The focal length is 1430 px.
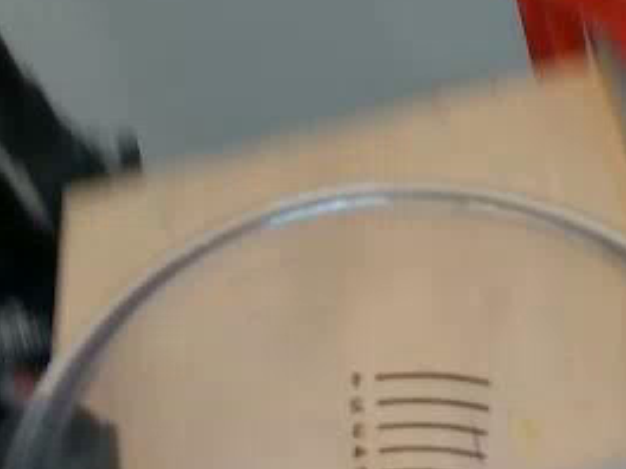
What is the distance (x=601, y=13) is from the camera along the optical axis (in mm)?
627

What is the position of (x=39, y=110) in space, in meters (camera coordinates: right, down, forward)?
(-0.174, -0.079, 0.917)

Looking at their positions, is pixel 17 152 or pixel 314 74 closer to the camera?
pixel 17 152

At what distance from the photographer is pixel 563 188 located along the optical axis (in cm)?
64.4

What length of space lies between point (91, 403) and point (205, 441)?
0.013 m

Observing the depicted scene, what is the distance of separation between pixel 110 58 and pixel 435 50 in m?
0.302

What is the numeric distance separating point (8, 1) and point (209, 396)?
3.954ft

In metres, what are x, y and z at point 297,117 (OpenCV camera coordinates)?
(-0.015, -0.115, 1.396)

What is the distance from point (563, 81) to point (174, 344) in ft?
1.965

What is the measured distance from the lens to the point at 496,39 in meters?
1.336

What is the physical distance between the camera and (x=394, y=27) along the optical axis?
4.322 feet

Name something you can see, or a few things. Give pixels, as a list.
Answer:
- clear measuring glass (409, 273)

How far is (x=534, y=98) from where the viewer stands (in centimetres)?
68.7

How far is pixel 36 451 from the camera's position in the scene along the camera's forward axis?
106 millimetres

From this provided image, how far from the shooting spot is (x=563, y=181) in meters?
0.647

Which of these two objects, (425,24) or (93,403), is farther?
(425,24)

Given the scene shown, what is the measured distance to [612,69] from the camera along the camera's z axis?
62.7 centimetres
